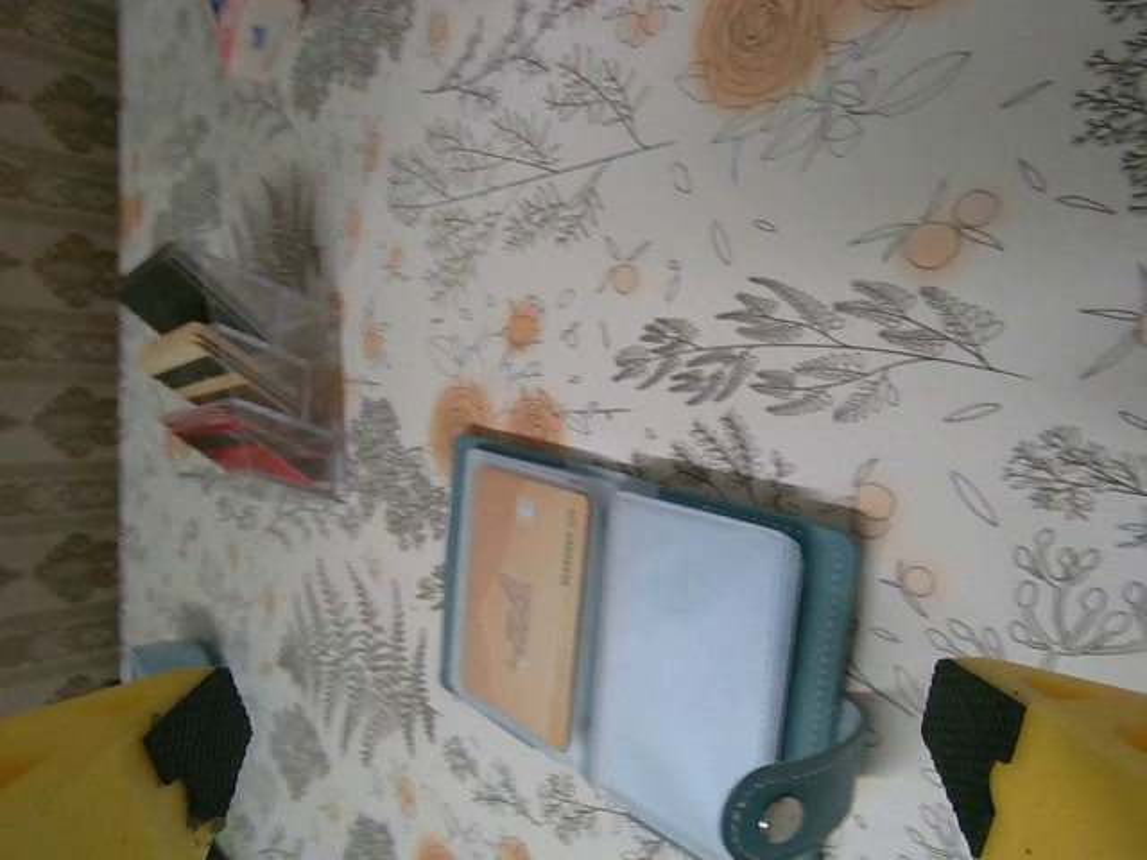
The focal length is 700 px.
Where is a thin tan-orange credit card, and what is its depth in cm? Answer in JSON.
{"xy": [527, 524], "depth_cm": 23.6}
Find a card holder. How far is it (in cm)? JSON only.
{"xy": [710, 717], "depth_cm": 18.5}
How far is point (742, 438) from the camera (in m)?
0.191
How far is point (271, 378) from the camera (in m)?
0.319
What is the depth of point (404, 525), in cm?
30.7
